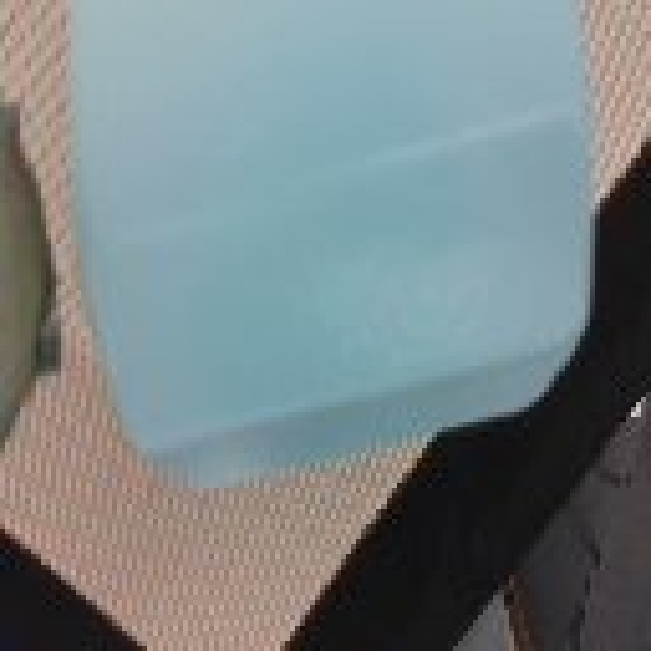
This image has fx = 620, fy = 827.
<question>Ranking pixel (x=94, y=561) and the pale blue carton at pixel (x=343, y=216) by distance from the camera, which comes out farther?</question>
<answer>pixel (x=94, y=561)</answer>
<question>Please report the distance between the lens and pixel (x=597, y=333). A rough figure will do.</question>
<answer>roughly 12 centimeters</answer>
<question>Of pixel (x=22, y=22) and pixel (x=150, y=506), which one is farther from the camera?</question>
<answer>pixel (x=150, y=506)</answer>
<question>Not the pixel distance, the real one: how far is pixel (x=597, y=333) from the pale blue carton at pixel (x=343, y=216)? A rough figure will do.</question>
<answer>roughly 9 centimeters</answer>
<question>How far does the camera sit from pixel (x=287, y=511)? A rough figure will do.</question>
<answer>roughly 13 centimeters</answer>
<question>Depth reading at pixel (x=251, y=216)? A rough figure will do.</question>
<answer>roughly 5 centimeters</answer>
